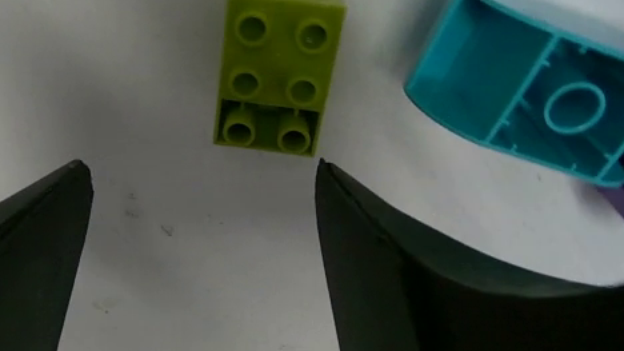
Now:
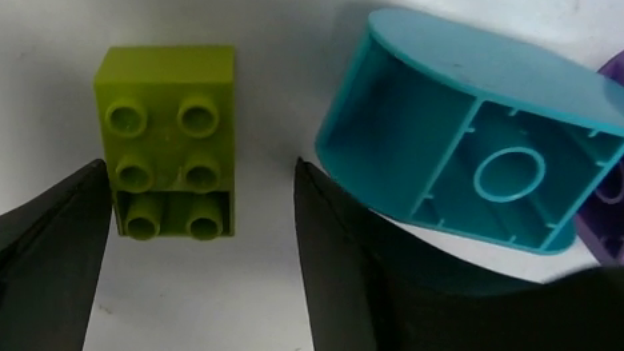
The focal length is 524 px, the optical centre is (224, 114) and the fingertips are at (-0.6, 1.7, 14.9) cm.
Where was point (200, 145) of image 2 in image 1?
[309, 62]
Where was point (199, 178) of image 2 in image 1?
[299, 93]
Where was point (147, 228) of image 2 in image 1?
[244, 134]
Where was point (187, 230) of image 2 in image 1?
[278, 141]
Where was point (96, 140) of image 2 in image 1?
[211, 53]
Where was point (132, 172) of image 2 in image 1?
[244, 80]
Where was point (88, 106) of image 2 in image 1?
[201, 27]
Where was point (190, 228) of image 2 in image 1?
[281, 140]
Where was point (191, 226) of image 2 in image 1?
[282, 138]
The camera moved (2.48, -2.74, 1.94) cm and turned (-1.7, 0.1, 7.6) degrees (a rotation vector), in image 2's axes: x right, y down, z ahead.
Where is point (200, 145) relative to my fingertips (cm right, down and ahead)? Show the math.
In image 1: (309, 62)
Lens distortion: small
Without the rotation = (309, 62) rotated by (1.7, -0.1, -7.6) degrees = (300, 36)
Shift in y = 36 - 145 = -109 px
Pixels from centre = 36 - 114 = -78 px
Depth = (focal length × move down - pixels from centre × move ahead) / shift = (524 × (-2.74) - (-78) × 1.94) / (-109) = (-1435.76 - (-151.32)) / (-109) = -1284.44 / (-109) = 11.8 cm
Right of the camera = (x - centre x) × depth / focal length = (200 - 224) × 11.8 / 524 = -0.5 cm
Down from the camera = (y - centre y) × depth / focal length = (145 - 114) × 11.8 / 524 = 0.7 cm
Offset = (right, down, depth) - fingertips = (-0.5, 0.7, 11.8) - (-0.6, 1.7, 14.9) = (0.1, -1.0, -3.1) cm
Between the fingers? no
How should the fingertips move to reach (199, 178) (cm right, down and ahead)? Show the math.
In image 1: (299, 93)
Lens distortion: small
Without the rotation = (299, 93) rotated by (1.7, -0.1, -7.6) degrees = (294, 68)
Shift in y = 68 - 178 = -110 px
Pixels from centre = 68 - 114 = -46 px
Depth = (focal length × move down - pixels from centre × move ahead) / shift = (524 × (-2.74) - (-46) × 1.94) / (-110) = (-1435.76 - (-89.24)) / (-110) = -1346.52 / (-110) = 12.2 cm
Right of the camera = (x - centre x) × depth / focal length = (199 - 224) × 12.2 / 524 = -0.6 cm
Down from the camera = (y - centre y) × depth / focal length = (178 - 114) × 12.2 / 524 = 1.5 cm
Offset = (right, down, depth) - fingertips = (-0.6, 1.5, 12.2) - (-0.6, 1.7, 14.9) = (0.0, -0.2, -2.7) cm
Between the fingers? no
